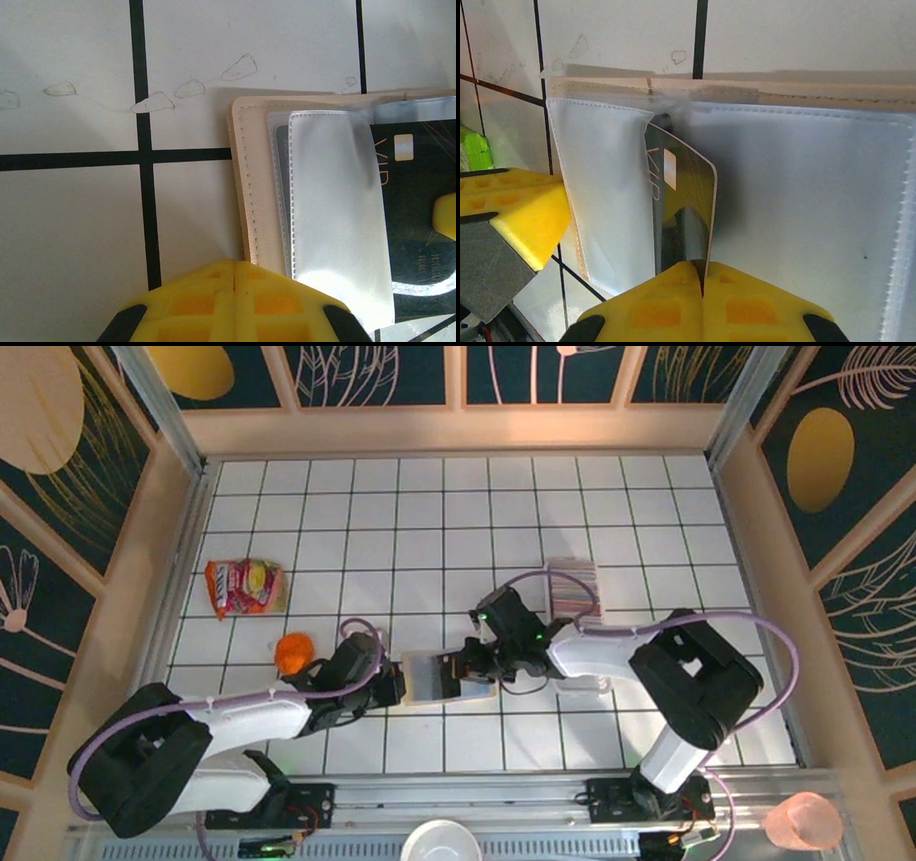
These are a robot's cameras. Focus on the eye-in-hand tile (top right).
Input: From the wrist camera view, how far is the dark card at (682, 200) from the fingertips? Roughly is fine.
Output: Estimated at 1in.
